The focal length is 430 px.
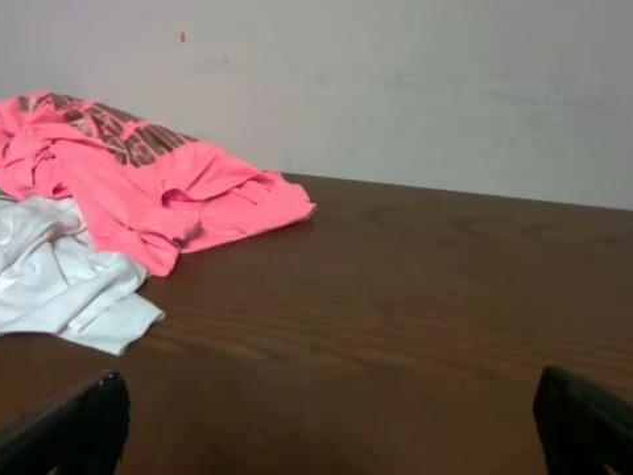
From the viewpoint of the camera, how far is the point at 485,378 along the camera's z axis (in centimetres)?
32.4

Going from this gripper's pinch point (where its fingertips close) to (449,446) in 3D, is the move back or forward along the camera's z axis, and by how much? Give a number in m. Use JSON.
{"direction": "forward", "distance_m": 0.177}

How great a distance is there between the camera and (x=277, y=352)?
32.8cm

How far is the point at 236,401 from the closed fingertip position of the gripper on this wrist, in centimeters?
21.2

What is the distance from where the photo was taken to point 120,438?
0.092 meters

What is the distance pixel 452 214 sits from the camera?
55.8 cm

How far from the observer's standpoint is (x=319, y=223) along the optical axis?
1.656 feet

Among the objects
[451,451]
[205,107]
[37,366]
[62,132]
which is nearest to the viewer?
[451,451]

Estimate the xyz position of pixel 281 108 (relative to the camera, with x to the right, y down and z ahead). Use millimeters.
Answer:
(-46, -172, 573)

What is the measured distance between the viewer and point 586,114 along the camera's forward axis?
558 mm

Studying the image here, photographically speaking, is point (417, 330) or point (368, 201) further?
point (368, 201)

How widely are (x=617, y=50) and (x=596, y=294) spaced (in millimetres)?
315

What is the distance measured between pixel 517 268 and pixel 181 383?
1.183ft

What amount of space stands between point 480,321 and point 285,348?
0.585 ft

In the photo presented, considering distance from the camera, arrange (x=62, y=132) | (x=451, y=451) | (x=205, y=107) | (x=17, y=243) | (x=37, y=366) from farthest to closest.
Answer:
(x=205, y=107) → (x=62, y=132) → (x=17, y=243) → (x=37, y=366) → (x=451, y=451)

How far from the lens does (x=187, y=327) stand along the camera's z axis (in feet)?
1.117

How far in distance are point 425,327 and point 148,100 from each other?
46.0cm

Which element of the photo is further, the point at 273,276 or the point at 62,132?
the point at 62,132

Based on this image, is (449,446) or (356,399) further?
(356,399)

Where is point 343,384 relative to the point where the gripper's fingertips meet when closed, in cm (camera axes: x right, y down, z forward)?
(1.9, 7.2, 21.2)

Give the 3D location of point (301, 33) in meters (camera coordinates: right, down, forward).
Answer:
(-0.018, -0.251, 0.526)

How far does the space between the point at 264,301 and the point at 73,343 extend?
5.83 inches

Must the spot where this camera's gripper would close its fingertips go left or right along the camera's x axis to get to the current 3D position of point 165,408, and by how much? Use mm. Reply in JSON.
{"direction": "left", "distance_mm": 98}

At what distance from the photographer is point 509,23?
1.670 feet

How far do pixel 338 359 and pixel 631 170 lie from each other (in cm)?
54.2

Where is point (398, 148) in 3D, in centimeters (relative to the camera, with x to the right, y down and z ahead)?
(11.5, -12.4, 59.4)

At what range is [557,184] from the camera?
611mm
